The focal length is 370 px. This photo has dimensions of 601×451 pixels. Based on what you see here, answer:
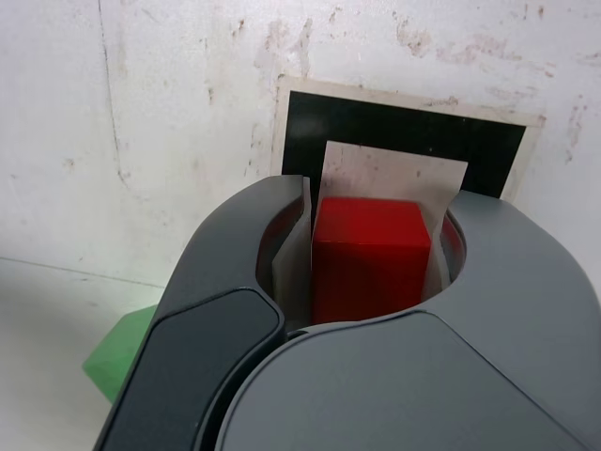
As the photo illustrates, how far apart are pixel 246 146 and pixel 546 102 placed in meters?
0.122

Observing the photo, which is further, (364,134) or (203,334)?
(364,134)

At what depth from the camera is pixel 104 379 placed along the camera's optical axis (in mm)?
179

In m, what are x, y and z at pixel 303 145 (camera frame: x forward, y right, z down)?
(0.159, 0.003, -0.035)

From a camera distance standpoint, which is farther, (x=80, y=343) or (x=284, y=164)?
(x=80, y=343)

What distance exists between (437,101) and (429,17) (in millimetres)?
31

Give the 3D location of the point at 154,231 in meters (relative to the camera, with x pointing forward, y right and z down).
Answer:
(0.186, -0.073, 0.003)

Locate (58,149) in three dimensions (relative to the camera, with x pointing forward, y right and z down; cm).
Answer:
(17.3, -11.4, -3.6)

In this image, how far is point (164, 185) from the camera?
0.573ft

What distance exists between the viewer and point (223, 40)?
5.72 inches

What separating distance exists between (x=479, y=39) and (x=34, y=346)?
0.961 feet

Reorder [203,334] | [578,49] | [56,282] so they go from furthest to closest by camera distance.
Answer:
1. [56,282]
2. [578,49]
3. [203,334]

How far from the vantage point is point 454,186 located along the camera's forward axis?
0.159 m

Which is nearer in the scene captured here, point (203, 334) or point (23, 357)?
point (203, 334)

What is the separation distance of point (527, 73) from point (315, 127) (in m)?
0.083

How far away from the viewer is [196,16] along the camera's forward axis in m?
0.143

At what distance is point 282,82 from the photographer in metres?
0.150

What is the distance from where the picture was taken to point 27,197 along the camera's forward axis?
18.6 centimetres

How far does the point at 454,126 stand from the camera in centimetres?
14.9

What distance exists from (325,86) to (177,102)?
6.4 centimetres

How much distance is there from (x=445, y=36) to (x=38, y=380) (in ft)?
1.009

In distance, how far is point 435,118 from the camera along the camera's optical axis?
149mm

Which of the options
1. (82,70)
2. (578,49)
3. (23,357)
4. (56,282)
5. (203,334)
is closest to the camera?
(203,334)
